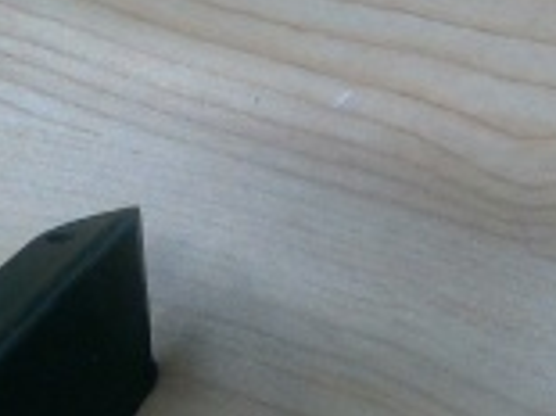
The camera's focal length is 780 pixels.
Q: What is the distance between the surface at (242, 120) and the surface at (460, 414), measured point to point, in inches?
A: 2.2 inches
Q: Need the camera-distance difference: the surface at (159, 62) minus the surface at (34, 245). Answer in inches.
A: 1.8 inches
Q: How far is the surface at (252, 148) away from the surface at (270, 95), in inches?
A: 0.4 inches
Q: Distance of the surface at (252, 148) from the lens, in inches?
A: 4.8 inches
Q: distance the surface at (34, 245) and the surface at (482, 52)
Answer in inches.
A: 3.0 inches
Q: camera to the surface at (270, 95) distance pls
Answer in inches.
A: 5.0 inches
